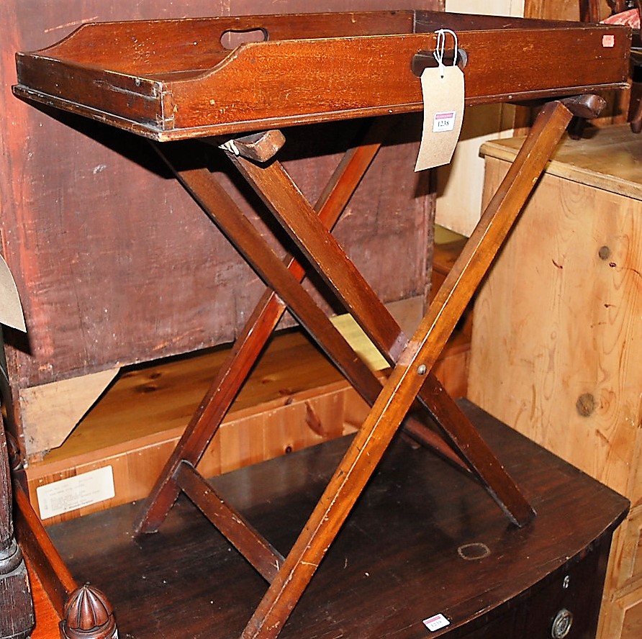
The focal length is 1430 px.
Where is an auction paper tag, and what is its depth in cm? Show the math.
Location: (440, 115)
Endpoints: (434, 166), (446, 66)
Apparent span = √((446 - 434)² + (166 - 66)²) = 101 px
Physical span ≈ 13.1 cm
Depth = focal length × physical span / apparent span = 1430 × 13.1 / 101 = 185.5 cm
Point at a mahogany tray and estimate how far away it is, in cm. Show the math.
Location: (307, 66)
Endpoints: (18, 79), (627, 53)
Apparent span = √((627 - 18)² + (79 - 53)²) = 610 px
Physical span ≈ 78.7 cm
Depth = focal length × physical span / apparent span = 1430 × 78.7 / 610 = 184.5 cm
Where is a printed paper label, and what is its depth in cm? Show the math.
Location: (75, 492)
Endpoints: (38, 505), (113, 479)
Apparent span = √((113 - 38)² + (505 - 479)²) = 79 px
Physical span ≈ 12.8 cm
Depth = focal length × physical span / apparent span = 1430 × 12.8 / 79 = 231.7 cm
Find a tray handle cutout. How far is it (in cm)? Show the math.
Location: (432, 62)
Endpoints: (410, 64), (467, 55)
Apparent span = √((467 - 410)² + (64 - 55)²) = 58 px
Physical span ≈ 7.3 cm
Depth = focal length × physical span / apparent span = 1430 × 7.3 / 58 = 180.0 cm
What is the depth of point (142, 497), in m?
2.393
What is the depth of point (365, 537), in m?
2.293
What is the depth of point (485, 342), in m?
2.625
